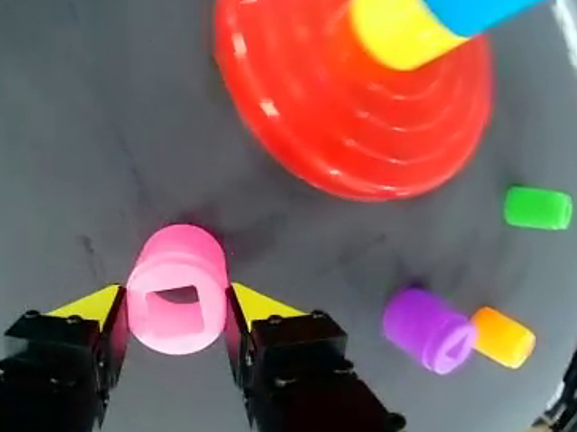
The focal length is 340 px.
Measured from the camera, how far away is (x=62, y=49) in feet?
0.393

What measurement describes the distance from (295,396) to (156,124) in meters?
0.127

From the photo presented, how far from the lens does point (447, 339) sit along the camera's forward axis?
0.151 meters

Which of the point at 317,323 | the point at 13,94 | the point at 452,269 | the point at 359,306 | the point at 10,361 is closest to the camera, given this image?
the point at 10,361

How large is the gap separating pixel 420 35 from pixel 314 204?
0.095m

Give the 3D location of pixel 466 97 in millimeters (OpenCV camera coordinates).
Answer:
(108, -61, 166)

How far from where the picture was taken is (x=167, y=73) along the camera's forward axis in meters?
0.139

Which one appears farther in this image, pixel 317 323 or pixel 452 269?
pixel 452 269

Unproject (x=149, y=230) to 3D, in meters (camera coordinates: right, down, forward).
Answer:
(-0.064, 0.008, 0.148)

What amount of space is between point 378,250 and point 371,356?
0.241 feet

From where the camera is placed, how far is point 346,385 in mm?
78

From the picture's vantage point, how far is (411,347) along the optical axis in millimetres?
171

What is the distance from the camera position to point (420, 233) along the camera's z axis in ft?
0.648

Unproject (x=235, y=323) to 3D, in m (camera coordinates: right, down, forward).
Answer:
(-0.015, 0.034, 0.100)

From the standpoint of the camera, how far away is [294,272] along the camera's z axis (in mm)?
175

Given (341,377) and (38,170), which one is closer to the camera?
(341,377)

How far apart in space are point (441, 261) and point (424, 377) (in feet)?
0.318

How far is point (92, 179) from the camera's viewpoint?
136mm

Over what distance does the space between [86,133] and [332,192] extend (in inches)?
4.72

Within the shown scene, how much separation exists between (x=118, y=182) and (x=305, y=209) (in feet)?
0.303

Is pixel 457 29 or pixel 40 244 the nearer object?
pixel 457 29

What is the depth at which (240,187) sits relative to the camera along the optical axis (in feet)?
0.519

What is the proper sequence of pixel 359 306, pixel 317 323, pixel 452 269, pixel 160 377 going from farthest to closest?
pixel 452 269 > pixel 359 306 > pixel 160 377 > pixel 317 323
